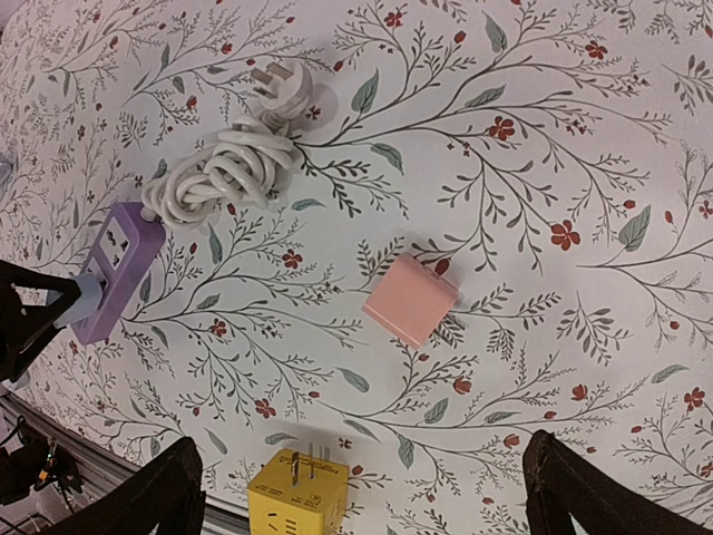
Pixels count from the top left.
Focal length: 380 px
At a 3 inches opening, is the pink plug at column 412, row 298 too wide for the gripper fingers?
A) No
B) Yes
A

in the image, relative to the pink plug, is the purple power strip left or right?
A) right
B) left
B

